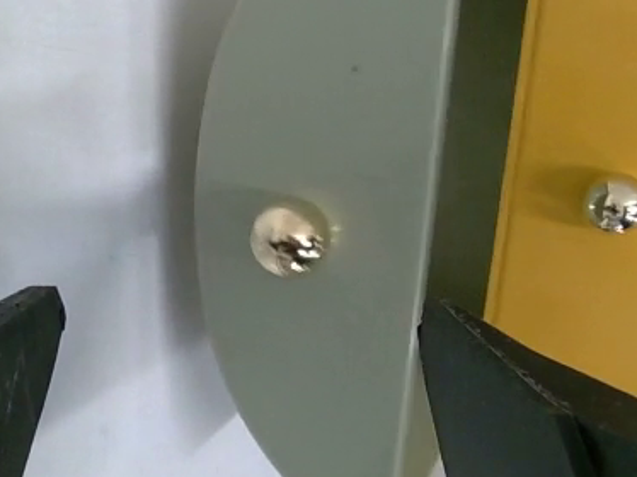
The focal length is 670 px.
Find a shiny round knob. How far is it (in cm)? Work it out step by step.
Pixel: (615, 203)
Edge pixels: (617, 176), (617, 232)
Span in pixels = 232 - 176 = 56 px
Real span ~ 2.0 cm
Depth = focal length * real span / span in pixels = 670 * 2.0 / 56 = 23.9 cm
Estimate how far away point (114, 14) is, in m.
0.193
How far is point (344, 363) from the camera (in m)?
0.203
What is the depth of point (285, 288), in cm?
20.5
